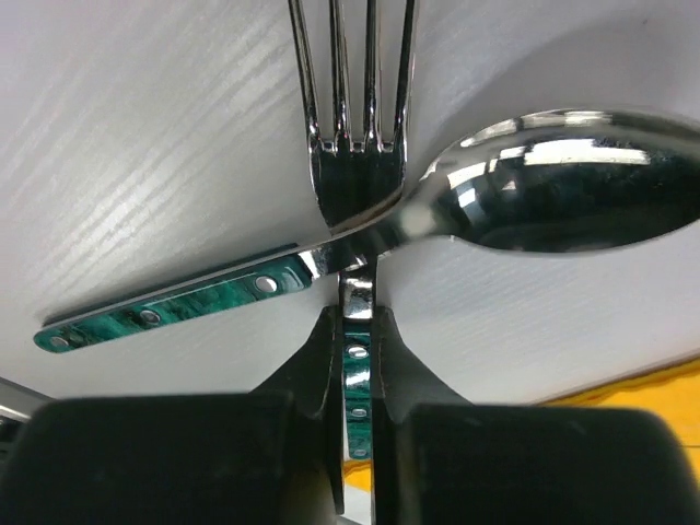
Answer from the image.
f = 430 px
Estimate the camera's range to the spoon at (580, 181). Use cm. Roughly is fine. Looks like 9cm.
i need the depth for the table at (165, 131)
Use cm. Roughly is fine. Estimated at 10cm.
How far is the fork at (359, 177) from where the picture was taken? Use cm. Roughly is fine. The depth is 10cm.
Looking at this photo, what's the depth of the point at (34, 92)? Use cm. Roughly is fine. Depth: 10cm.
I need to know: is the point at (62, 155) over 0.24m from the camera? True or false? False
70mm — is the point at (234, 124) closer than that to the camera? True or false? False
